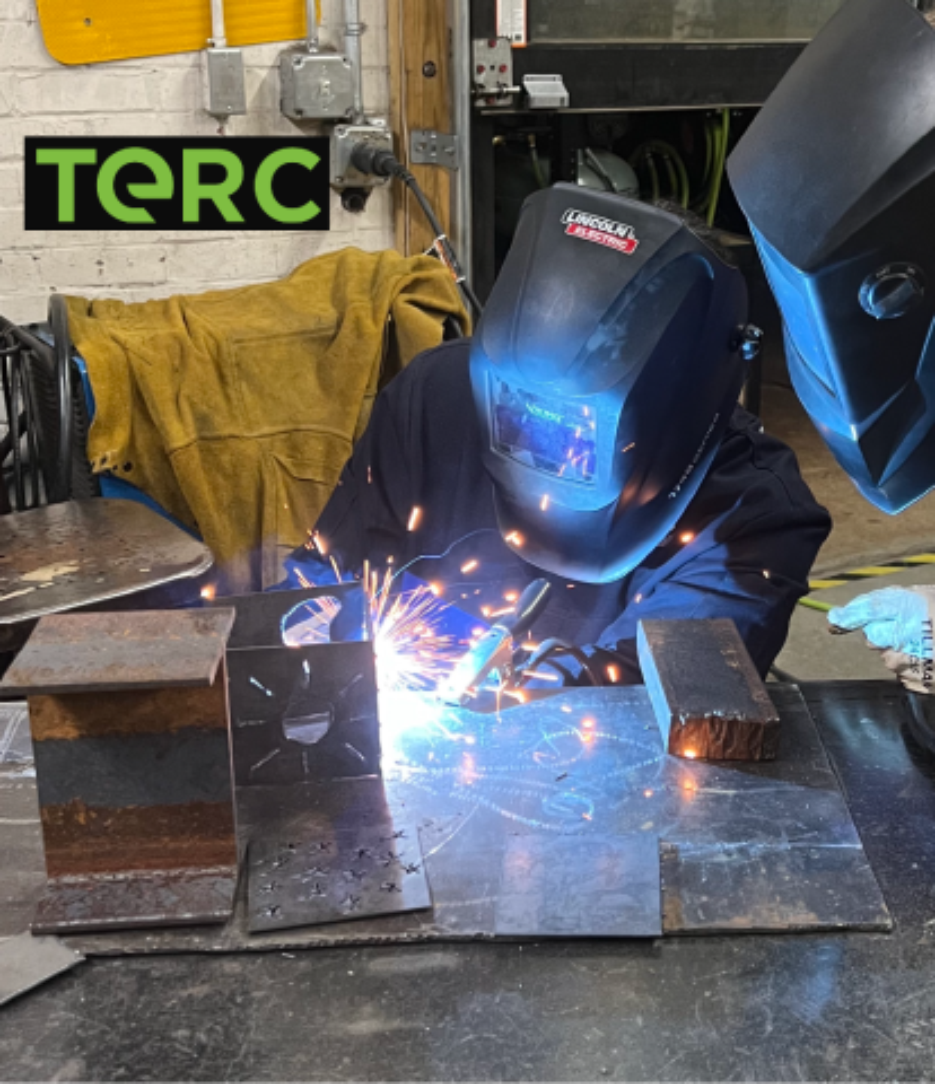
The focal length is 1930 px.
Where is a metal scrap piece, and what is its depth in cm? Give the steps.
Location: (335, 879)
Opposite edges: (249, 890), (423, 868)
Size in the image = sqrt((423 - 249)^2 + (890 - 868)^2) = 175 px
True size: about 12.5 cm
Depth = focal length * true size / size in the image = 1930 * 12.5 / 175 = 137.9 cm
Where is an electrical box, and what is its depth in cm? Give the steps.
Location: (317, 84)
Opposite edges: (281, 71), (353, 100)
Size in the image = sqrt((353 - 281)^2 + (100 - 71)^2) = 78 px
True size: about 11.2 cm
Depth = focal length * true size / size in the image = 1930 * 11.2 / 78 = 277.1 cm
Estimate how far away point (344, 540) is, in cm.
209.6
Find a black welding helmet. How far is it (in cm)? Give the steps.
Location: (601, 380)
Opposite edges: (579, 579), (624, 199)
Size in the image = sqrt((624 - 579)^2 + (579 - 199)^2) = 383 px
True size: about 31.0 cm
Depth = focal length * true size / size in the image = 1930 * 31.0 / 383 = 156.2 cm
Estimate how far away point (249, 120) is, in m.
2.796
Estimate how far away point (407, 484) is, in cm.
209.0
